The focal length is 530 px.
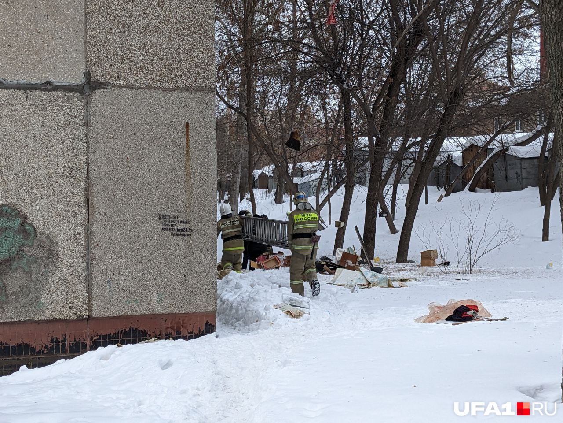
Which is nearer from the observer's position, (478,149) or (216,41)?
(216,41)

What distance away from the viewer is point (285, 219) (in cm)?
2625

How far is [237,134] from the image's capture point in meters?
18.4

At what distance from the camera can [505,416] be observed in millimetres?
2938

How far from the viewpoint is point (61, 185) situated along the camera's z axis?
17.0 feet

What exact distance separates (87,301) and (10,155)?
160 cm

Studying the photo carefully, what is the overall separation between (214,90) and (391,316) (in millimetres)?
3524

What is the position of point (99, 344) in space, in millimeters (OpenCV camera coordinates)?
(-1824, 1330, 5289)

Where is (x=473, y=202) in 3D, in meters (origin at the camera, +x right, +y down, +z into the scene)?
(7.90, -0.37, 21.75)

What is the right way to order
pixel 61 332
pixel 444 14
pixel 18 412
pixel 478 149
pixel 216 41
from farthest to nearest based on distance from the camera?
pixel 478 149 → pixel 216 41 → pixel 444 14 → pixel 61 332 → pixel 18 412

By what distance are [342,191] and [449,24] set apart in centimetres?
1778

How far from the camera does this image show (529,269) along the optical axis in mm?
12469

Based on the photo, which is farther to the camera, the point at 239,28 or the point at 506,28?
the point at 239,28

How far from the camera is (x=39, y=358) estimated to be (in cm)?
511

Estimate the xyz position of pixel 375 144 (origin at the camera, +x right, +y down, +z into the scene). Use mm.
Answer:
(2274, -1624, 12773)

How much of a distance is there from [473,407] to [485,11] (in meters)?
10.0

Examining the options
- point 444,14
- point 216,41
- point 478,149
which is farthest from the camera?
point 478,149

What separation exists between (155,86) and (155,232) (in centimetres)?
152

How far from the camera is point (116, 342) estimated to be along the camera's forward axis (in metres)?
5.35

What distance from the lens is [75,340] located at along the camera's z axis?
5.22 m

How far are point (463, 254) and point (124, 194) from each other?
41.8 feet

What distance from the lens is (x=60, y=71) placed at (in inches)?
205

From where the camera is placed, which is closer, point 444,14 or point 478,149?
point 444,14
